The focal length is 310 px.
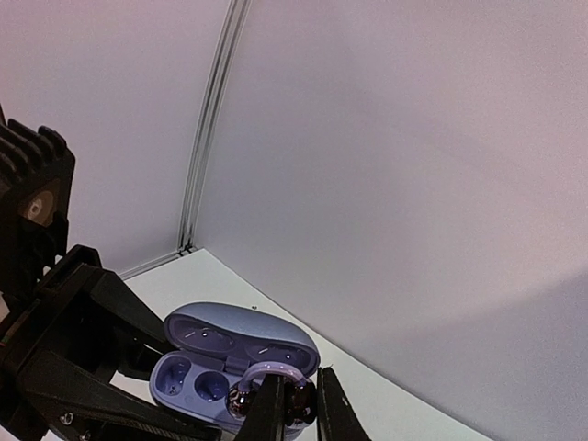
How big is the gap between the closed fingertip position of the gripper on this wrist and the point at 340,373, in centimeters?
58.2

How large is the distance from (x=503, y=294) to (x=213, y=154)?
68.8 centimetres

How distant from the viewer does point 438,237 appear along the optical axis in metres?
0.50

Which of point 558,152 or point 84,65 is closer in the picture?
point 558,152

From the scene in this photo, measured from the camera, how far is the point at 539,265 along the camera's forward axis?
40.6cm

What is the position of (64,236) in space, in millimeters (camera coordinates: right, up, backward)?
(-87, -6, -97)

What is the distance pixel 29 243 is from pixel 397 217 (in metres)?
0.53

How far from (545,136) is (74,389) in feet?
1.88

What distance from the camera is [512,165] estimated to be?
1.327 feet

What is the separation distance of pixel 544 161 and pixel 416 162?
0.22m

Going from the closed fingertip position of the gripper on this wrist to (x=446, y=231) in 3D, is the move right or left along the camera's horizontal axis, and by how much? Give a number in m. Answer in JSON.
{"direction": "right", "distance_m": 0.255}

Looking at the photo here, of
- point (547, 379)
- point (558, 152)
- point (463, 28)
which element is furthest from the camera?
point (547, 379)

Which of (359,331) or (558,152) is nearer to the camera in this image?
(558,152)

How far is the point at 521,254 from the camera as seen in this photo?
0.42 meters

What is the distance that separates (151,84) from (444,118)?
540mm

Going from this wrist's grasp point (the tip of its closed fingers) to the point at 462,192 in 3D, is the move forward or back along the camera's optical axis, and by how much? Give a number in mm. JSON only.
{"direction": "forward", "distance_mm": 367}

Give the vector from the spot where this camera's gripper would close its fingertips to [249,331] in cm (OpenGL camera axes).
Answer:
(-1.8, 1.3, -1.3)

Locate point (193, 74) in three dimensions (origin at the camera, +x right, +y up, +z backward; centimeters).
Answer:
(-22.2, 31.5, -60.9)

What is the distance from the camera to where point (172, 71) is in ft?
1.83

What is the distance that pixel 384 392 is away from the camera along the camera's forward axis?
1.897 ft

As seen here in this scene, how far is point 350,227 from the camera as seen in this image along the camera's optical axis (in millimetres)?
586

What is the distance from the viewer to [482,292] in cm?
47.1

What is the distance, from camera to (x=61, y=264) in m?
0.12

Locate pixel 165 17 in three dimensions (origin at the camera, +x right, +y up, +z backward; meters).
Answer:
(-0.244, 0.380, -0.472)

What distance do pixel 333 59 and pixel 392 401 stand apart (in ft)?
2.27

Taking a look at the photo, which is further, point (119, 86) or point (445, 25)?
point (119, 86)

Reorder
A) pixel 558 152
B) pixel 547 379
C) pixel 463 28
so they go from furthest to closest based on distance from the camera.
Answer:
pixel 547 379, pixel 463 28, pixel 558 152
